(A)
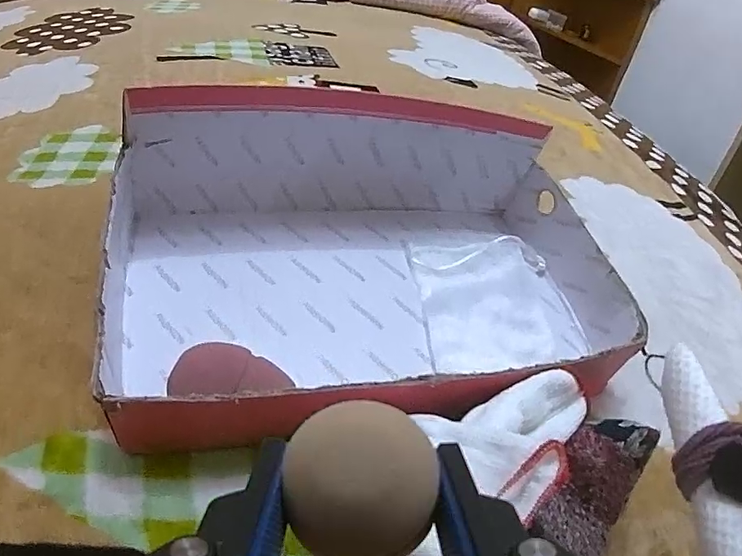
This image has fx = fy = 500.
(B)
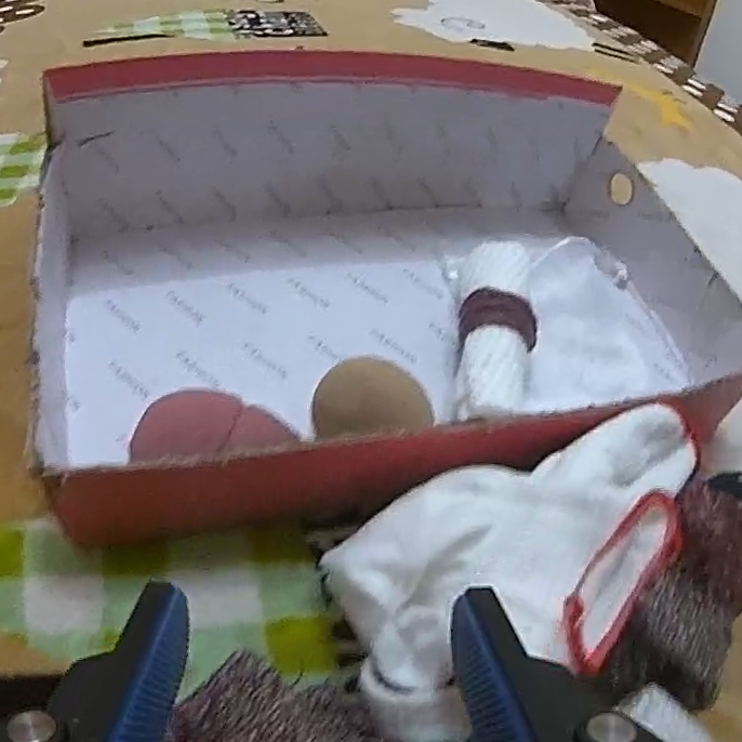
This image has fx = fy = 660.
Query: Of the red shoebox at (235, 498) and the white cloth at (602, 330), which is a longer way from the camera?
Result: white cloth
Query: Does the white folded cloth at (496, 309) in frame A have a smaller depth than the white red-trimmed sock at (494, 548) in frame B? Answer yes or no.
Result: No.
